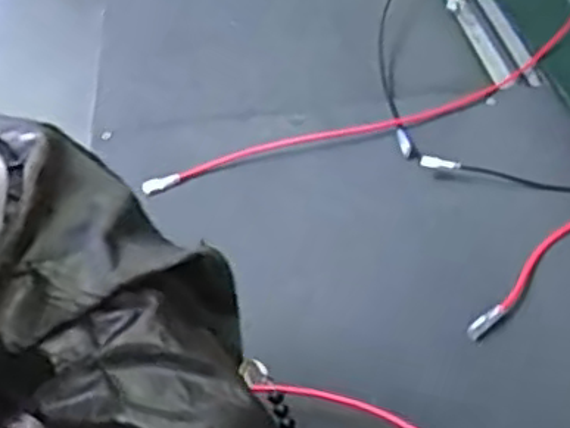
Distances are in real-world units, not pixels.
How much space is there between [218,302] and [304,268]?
23.5 centimetres

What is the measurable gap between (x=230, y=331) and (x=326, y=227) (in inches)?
9.73

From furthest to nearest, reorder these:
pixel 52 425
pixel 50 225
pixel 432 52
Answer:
pixel 432 52 > pixel 50 225 > pixel 52 425

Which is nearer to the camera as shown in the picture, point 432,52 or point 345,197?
point 345,197

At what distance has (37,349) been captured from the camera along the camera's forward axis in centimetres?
27.7

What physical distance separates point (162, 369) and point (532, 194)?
0.339m

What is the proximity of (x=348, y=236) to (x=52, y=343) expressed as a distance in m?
0.305

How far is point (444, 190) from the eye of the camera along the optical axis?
1.841 ft

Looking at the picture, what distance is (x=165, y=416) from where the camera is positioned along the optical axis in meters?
0.264

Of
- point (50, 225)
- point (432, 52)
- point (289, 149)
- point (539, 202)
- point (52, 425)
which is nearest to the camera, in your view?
point (52, 425)

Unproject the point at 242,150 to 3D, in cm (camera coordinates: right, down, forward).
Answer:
(-2.9, -4.3, 58.3)

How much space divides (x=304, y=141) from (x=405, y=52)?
187mm

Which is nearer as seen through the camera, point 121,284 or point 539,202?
point 121,284

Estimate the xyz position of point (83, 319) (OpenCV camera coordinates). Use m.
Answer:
(-0.066, 0.035, 0.281)

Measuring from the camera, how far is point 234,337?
1.089ft

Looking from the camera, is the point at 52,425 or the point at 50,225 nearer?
the point at 52,425

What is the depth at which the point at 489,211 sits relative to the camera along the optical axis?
1.763ft

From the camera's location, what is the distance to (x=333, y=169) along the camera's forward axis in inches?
23.27

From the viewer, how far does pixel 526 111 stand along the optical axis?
62.4cm

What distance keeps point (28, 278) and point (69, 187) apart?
0.141ft

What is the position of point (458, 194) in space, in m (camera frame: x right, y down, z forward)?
(0.112, -0.012, 0.555)

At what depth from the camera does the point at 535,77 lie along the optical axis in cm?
65.2

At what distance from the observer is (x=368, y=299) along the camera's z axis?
529 mm
